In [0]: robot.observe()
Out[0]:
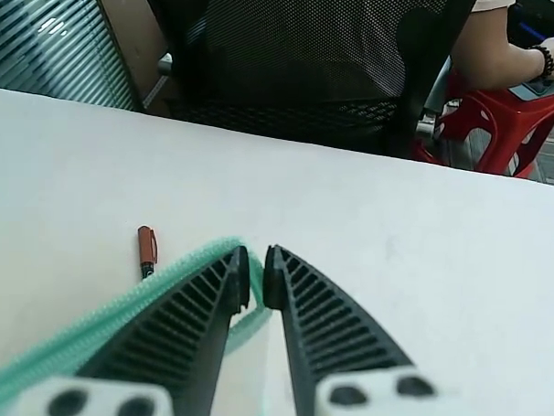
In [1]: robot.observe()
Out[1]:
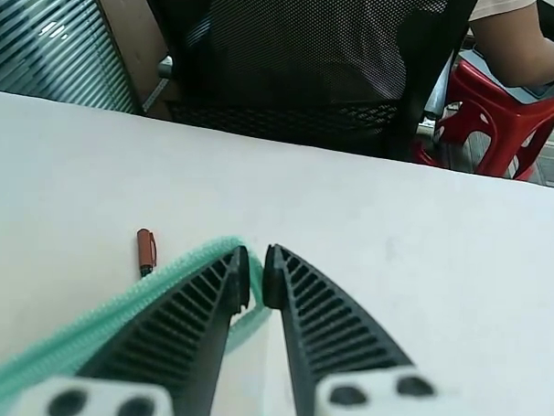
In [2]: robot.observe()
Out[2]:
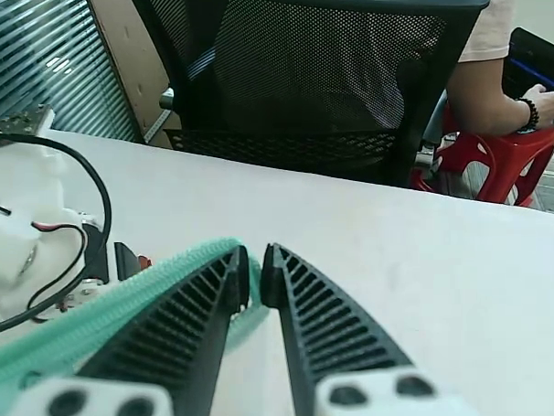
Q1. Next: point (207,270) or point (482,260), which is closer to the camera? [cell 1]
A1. Pretty sure it's point (207,270).

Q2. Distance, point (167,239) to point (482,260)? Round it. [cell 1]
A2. They're about 12 in apart.

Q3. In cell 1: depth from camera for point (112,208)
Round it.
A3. I'd estimate 16 in.

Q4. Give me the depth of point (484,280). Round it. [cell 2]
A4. Approximately 14 in.

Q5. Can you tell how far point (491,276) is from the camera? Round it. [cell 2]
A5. Depth: 14 in.

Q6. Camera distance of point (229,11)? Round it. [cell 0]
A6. Depth: 21 in.

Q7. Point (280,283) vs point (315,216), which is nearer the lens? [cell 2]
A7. I'd say point (280,283).

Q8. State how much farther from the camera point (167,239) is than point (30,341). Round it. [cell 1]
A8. Point (167,239) is farther by 2 in.

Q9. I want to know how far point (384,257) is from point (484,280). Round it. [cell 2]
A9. ~3 in

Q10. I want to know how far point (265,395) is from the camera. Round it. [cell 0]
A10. Close to 12 in.

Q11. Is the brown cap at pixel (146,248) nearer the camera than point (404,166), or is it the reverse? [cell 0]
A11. The brown cap at pixel (146,248), by the look of it.

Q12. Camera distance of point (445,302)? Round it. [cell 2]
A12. I'd estimate 14 in.

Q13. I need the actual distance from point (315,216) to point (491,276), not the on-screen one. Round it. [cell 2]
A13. My estimate is 6 in.

